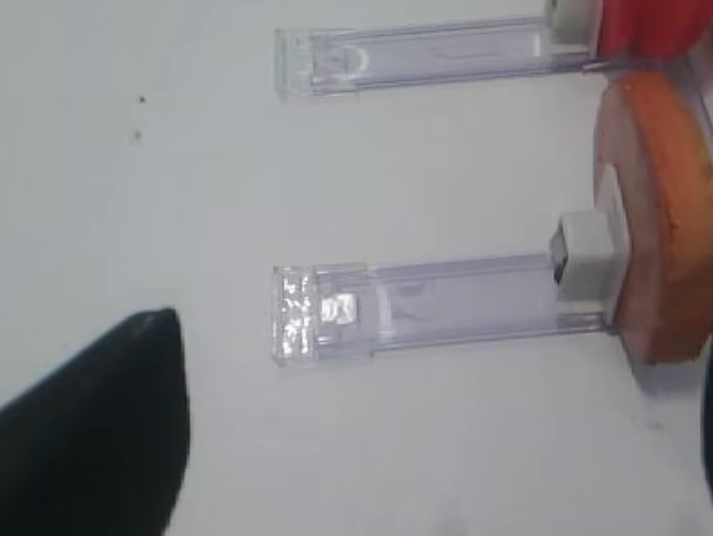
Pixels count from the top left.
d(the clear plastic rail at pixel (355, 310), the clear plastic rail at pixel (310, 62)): 12.8cm
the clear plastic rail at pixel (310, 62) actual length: 13.6cm
